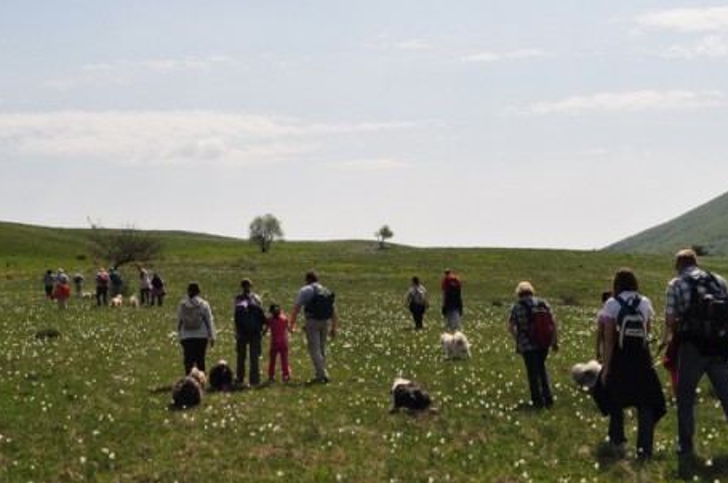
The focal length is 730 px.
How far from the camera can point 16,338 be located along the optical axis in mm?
28086

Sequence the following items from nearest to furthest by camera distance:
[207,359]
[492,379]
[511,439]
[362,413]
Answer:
[511,439] → [362,413] → [492,379] → [207,359]

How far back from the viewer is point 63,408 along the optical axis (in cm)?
1622

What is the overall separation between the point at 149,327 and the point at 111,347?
7.08m

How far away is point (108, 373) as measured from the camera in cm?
2072

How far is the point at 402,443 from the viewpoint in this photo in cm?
1302

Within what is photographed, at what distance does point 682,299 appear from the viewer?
35.6ft

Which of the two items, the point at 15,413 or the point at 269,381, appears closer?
the point at 15,413

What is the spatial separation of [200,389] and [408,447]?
5.80 m

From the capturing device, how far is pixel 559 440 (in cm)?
1282

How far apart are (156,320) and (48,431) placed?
2161 centimetres

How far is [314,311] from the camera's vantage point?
18.7m

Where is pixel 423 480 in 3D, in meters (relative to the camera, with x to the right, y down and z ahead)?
(0.87, 3.51, 10.89)

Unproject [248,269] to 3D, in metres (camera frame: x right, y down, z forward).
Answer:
(-12.50, 3.03, 80.07)

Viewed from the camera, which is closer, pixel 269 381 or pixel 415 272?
pixel 269 381

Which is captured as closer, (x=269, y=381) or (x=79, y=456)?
(x=79, y=456)

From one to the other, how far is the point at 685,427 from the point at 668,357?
110cm

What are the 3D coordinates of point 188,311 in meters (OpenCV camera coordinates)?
(-4.30, 1.70, 18.11)

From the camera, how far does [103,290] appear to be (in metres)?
44.1

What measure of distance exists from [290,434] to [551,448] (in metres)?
4.72

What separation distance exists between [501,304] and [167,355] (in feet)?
83.0

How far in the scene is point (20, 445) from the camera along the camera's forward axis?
1337 centimetres

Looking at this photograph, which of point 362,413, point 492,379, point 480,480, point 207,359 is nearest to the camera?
point 480,480
